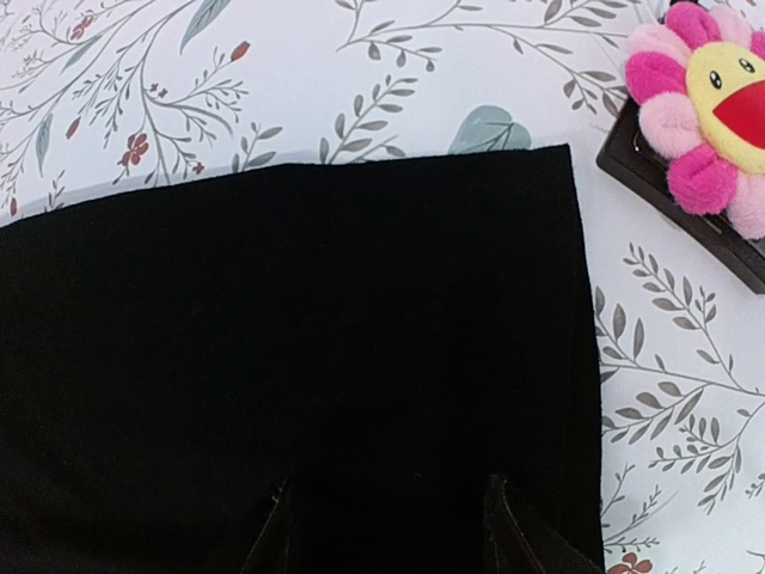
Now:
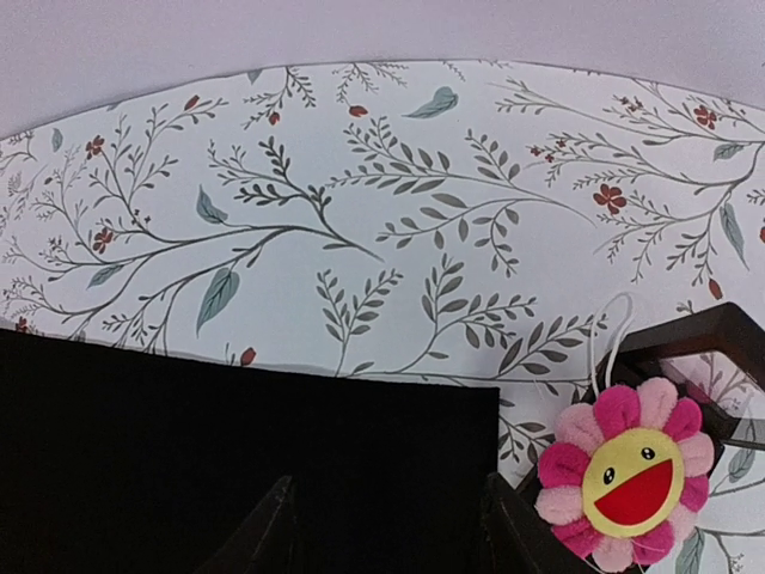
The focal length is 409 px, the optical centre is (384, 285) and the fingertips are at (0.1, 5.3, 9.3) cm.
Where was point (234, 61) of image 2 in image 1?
out of view
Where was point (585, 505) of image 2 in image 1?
[701, 116]
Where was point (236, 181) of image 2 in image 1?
out of view
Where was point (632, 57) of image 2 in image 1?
out of view
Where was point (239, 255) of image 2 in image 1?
out of view
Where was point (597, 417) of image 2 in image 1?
[674, 29]
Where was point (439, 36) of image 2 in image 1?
out of view
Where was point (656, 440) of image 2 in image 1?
[749, 57]
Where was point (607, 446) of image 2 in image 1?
[700, 52]
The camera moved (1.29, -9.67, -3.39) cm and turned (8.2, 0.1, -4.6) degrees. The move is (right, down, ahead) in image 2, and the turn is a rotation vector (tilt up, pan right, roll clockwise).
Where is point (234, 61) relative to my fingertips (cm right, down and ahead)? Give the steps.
Same point in image 1: out of view, so can't triangulate
Depth by eye ≈ 19.5 cm
Right of the camera ≈ -8.4 cm
Down from the camera ≈ -12.5 cm
Offset = (right, down, depth) - fingertips = (-8.4, -12.5, 19.5) - (0.1, 5.3, 9.3) = (-8.5, -17.8, 10.2) cm
Between the fingers? no
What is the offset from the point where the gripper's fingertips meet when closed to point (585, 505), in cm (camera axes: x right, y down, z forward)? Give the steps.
Same point in image 1: (701, 116)
Lens distortion: too large to triangulate
Depth by eye ≈ 11.1 cm
Right of the camera ≈ 6.7 cm
Down from the camera ≈ 7.3 cm
Offset = (right, down, depth) - fingertips = (6.7, 7.3, 11.1) - (0.1, 5.3, 9.3) = (6.6, 2.0, 1.8) cm
Between the fingers? no
